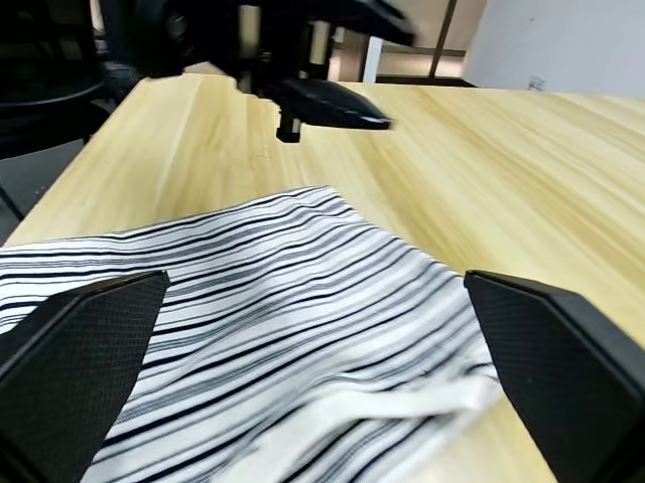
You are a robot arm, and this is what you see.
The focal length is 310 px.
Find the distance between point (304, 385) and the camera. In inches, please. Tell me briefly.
6.4 in.
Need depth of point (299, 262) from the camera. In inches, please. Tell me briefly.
Looks like 9.2 in.
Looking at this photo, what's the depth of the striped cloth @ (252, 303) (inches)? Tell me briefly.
Approximately 7.9 in.
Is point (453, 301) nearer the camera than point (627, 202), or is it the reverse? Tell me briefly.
Pretty sure it's point (453, 301).
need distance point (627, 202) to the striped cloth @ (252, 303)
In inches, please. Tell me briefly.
Estimated: 17.8 in.
